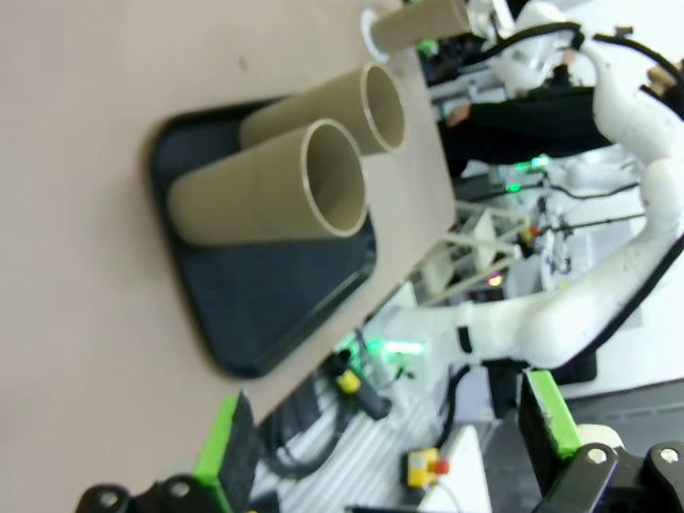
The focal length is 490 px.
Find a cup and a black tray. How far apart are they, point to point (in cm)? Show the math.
Cup: at (297, 185), depth ≈ 32.7 cm
Black tray: at (260, 297), depth ≈ 49.9 cm
Difference in the image plane ≈ 11.9 cm
Depth difference = 49.9 − 32.7 = 17.2 cm
Distance = √(difference in the image plane² + depth difference²) = √(11.9² + 17.2²) = 20.9 cm
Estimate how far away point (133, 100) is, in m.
0.399
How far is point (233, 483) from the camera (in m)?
0.103
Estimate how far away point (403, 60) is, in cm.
93.9
